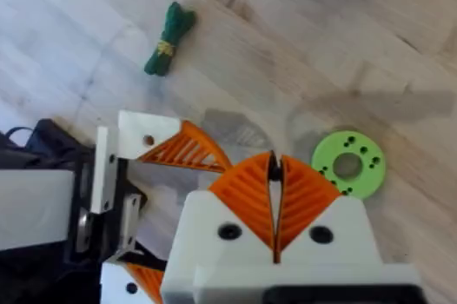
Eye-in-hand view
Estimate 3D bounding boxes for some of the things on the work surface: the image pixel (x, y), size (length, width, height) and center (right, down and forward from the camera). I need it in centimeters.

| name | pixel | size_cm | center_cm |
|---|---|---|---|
| green string bundle | [178, 22] | [9.4, 3.1, 2.6] | [-7.5, -14.5, 42.5] |

